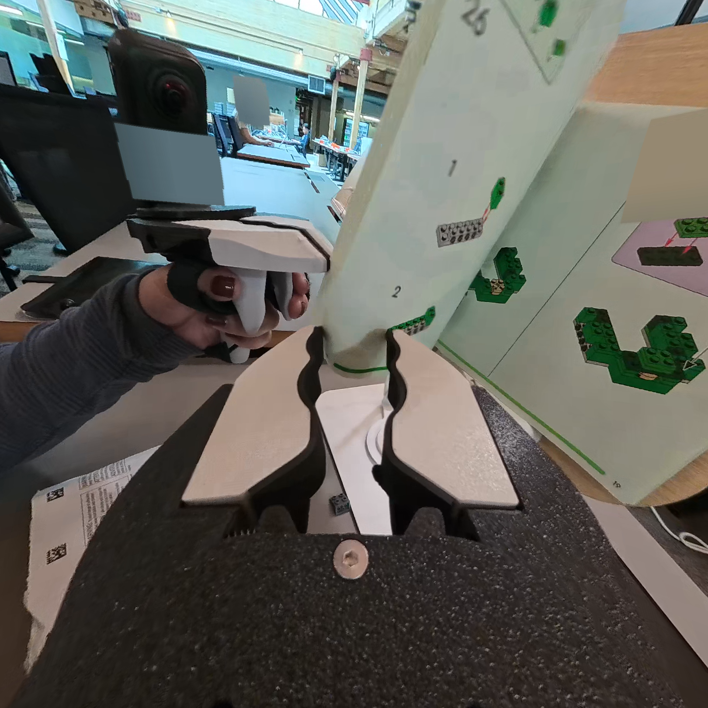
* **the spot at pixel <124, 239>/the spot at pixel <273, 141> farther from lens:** The spot at pixel <273, 141>
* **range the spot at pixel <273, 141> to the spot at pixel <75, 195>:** 201.1 inches
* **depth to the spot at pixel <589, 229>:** 6.9 inches
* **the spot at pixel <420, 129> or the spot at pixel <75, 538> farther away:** The spot at pixel <75, 538>
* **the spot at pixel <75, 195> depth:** 24.5 inches
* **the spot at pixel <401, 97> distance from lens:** 3.5 inches
